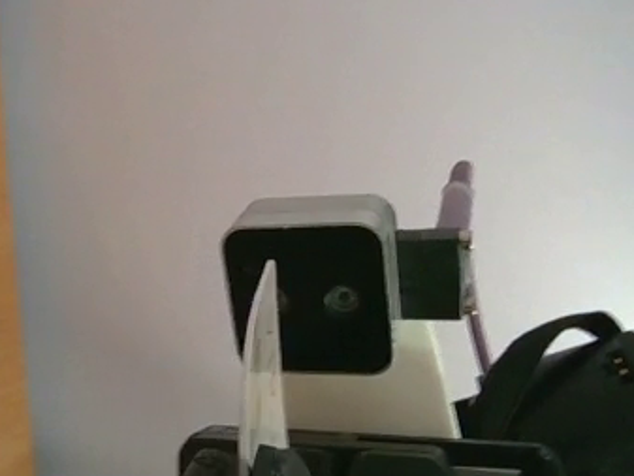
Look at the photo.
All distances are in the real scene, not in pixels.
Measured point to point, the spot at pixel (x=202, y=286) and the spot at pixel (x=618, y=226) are 42.7 centimetres apart.
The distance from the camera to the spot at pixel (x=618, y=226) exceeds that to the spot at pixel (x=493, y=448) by 57.5 centimetres.
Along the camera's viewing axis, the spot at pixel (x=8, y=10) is 77.9 centimetres out.
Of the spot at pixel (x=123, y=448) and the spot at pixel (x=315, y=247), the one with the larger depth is the spot at pixel (x=123, y=448).
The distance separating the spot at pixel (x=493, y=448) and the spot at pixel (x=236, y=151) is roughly 61.4 centimetres.
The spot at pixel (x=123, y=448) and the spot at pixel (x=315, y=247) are 66.9 centimetres apart.
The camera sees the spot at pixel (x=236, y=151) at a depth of 77.8 centimetres.
